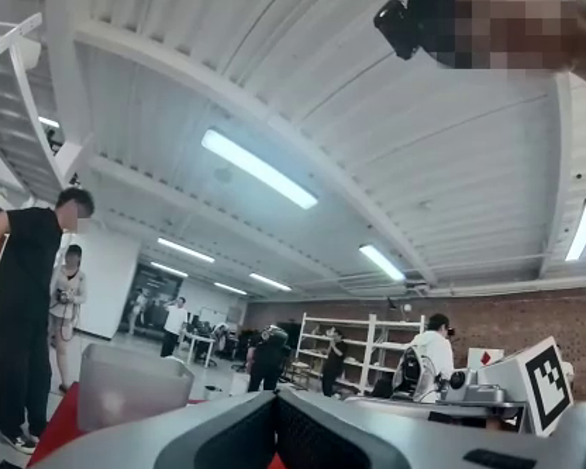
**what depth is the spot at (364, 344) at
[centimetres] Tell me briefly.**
The spot at (364, 344) appears at a camera distance of 386.2 centimetres.

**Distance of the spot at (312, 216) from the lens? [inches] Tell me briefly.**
From the lens, the spot at (312, 216) is about 124.6 inches away.

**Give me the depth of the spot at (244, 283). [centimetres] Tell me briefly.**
The camera sees the spot at (244, 283) at a depth of 550.3 centimetres.

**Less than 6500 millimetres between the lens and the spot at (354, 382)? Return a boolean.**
true

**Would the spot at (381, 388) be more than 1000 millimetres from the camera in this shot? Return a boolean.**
true

